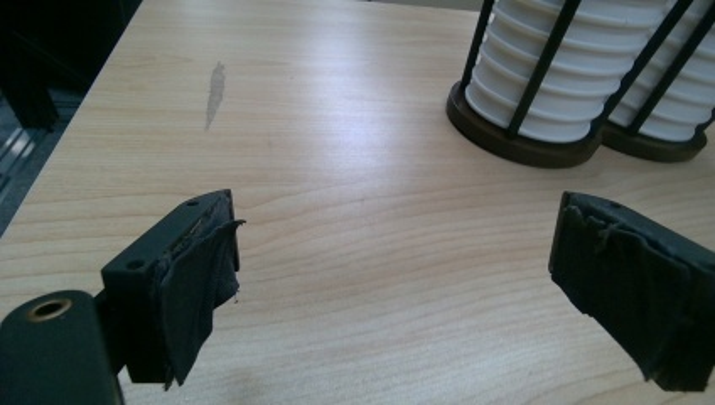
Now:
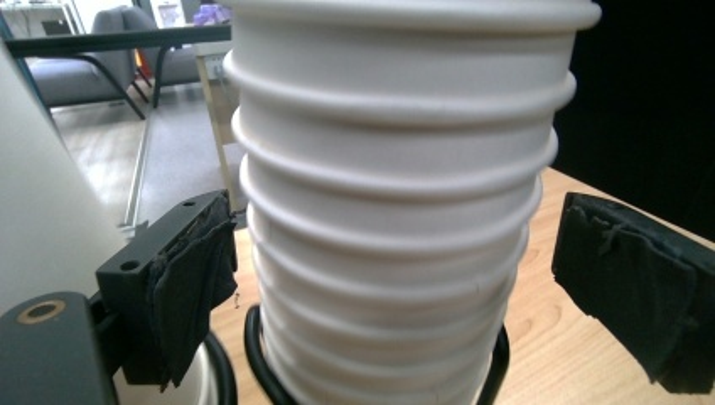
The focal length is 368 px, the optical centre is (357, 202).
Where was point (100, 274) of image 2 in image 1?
on the gripper
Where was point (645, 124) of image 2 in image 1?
out of view
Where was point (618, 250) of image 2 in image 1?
on the gripper
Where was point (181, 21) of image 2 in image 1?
out of view
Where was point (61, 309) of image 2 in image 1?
on the gripper
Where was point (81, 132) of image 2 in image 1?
out of view
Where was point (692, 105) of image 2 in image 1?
out of view
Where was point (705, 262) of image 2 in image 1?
on the gripper
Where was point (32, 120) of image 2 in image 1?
out of view
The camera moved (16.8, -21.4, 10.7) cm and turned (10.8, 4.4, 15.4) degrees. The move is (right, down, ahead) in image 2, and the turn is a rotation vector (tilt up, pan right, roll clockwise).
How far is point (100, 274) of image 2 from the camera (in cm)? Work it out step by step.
In image 1: it moves with the camera, so can't triangulate
Depth: about 6.2 cm
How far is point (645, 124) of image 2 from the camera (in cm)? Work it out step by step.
In image 1: out of view, so can't triangulate
Depth: about 100.6 cm
